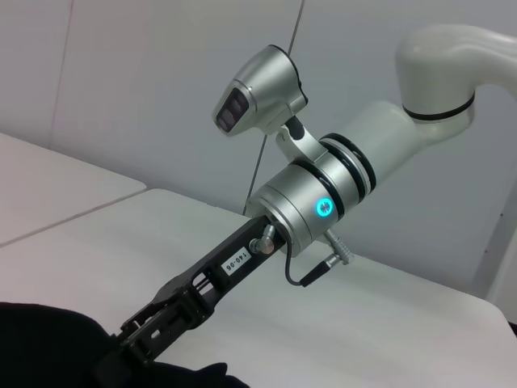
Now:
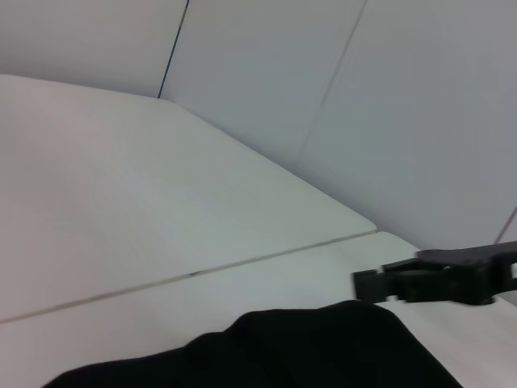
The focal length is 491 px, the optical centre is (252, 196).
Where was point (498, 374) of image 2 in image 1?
[259, 291]
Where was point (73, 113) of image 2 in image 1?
out of view
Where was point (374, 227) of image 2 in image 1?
[144, 186]
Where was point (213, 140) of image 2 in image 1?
out of view
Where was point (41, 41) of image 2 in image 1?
out of view
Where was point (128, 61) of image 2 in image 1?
out of view
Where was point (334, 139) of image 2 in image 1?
[83, 104]
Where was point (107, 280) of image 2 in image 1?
out of view
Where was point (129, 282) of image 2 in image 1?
out of view
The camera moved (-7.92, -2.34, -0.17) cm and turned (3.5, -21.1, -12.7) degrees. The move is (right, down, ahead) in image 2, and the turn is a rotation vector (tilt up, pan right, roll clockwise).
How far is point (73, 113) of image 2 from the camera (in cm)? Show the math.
Match in image 1: out of view, so can't triangulate
Estimated depth ≈ 76.3 cm
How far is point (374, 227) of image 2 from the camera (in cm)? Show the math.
Match in image 1: (144, 186)
Lens distortion: small
Corrected for the turn = (144, 186) rotated by (-3.5, 21.1, 12.7) degrees = (327, 213)
Disparity in x = 327 - 374 = -47 px
Pixels from centre = 327 - 252 = 75 px
Depth = (focal length · move right - pixels from centre · move ahead) / disparity = (491 · (-7.92) - 75 · (-0.17)) / (-47) = (-3888.72 - (-12.75)) / (-47) = -3875.97 / (-47) = 82.5 cm
